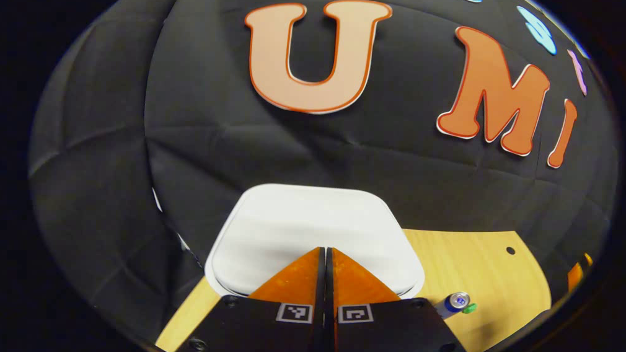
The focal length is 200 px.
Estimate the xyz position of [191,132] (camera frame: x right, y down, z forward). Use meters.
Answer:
(-0.365, -0.141, 0.499)

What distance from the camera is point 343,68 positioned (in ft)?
1.227

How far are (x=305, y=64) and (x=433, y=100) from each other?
313 millimetres

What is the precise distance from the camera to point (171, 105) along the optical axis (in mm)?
442

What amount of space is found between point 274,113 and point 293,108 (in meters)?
0.055

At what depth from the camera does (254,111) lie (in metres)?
0.477

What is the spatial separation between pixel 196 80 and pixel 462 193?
87.7 centimetres

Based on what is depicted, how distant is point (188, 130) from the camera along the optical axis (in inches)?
19.40

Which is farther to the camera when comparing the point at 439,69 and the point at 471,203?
the point at 471,203

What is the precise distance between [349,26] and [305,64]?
0.148 m

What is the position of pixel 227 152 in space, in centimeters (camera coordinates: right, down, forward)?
(-25.0, -7.7, 54.0)

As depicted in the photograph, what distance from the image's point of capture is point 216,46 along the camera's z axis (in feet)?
1.249

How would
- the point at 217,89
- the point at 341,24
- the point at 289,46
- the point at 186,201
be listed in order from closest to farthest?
the point at 341,24 < the point at 289,46 < the point at 217,89 < the point at 186,201

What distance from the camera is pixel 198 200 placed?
2.051ft

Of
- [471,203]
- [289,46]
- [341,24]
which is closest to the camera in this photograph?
[341,24]

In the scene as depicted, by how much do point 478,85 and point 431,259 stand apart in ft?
1.950

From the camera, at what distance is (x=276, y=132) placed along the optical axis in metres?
0.498

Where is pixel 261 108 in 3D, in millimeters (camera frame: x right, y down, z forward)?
(-135, -196, 471)

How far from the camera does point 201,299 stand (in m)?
0.341

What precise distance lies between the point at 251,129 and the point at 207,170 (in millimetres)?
224

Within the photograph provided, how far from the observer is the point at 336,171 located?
535 mm

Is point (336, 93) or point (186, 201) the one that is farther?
point (186, 201)

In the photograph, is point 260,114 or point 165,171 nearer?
point 260,114
